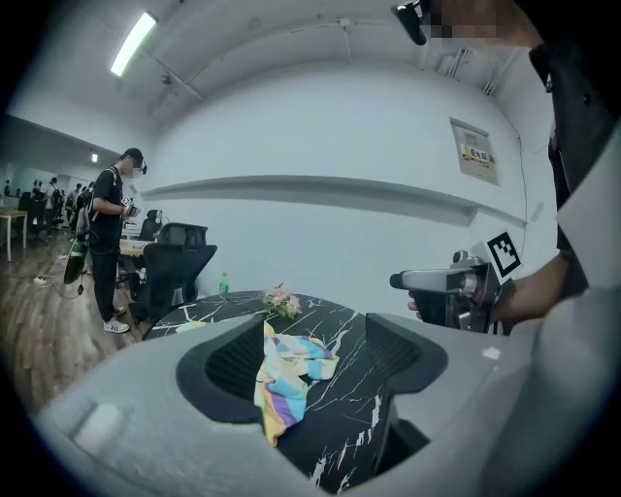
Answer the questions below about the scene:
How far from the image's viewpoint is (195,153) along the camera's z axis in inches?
51.75

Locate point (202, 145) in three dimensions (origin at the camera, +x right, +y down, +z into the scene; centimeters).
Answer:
(-131.3, -119.1, 129.3)

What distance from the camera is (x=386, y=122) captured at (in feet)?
2.739

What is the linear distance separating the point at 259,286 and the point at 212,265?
62.6cm

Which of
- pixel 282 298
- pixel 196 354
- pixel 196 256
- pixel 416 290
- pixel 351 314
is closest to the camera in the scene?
pixel 196 354

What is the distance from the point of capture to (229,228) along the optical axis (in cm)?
129.1

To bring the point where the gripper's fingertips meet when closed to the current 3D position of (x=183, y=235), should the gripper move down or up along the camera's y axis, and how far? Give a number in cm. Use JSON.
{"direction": "up", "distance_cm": 11.3}

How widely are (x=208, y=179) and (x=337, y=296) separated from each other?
161.8 centimetres

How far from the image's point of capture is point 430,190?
0.773 metres

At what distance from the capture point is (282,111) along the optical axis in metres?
1.041

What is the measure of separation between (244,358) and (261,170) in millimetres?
1243

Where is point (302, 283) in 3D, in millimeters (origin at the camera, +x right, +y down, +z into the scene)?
(-81, 298, 1099)

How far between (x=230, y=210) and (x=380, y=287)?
1.471m

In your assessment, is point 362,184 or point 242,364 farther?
point 362,184

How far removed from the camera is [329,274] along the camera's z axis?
1049mm

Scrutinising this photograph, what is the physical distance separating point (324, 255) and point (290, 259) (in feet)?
0.881

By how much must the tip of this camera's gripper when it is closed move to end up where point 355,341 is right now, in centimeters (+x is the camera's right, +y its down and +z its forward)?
(13.8, 27.5, 32.7)

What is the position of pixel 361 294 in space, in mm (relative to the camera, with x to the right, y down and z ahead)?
(348, 355, 990)

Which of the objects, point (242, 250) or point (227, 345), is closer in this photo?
point (227, 345)

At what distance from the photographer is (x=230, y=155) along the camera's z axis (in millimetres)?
1153

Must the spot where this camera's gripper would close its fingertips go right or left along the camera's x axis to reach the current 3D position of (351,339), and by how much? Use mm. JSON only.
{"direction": "right", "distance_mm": 127}

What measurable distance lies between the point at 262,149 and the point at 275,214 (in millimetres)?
571

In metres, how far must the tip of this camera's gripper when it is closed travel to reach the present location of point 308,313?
0.555

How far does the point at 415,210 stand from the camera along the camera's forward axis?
917mm

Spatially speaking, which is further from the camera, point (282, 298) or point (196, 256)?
point (196, 256)

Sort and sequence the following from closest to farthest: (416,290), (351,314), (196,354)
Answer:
(196,354)
(416,290)
(351,314)

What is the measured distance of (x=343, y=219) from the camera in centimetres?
103.8
